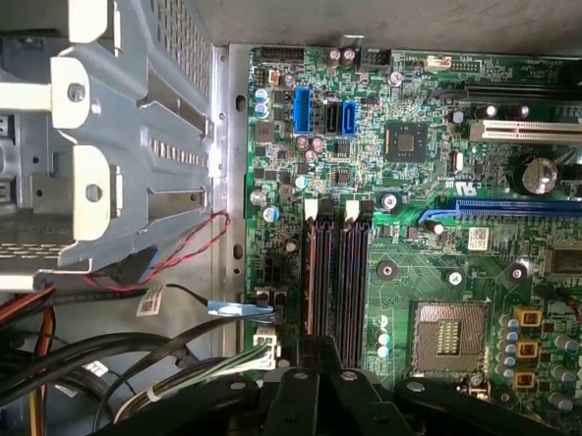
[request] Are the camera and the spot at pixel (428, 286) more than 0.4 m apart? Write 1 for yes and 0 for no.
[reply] 0
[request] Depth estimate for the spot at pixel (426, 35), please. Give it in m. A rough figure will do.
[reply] 0.19 m.
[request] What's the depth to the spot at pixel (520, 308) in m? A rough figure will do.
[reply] 0.22 m.
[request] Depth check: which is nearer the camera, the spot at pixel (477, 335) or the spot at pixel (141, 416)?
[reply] The spot at pixel (141, 416).
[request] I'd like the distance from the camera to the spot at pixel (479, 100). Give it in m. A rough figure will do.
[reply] 0.21 m.
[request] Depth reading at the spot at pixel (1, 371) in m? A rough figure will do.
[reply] 0.18 m.
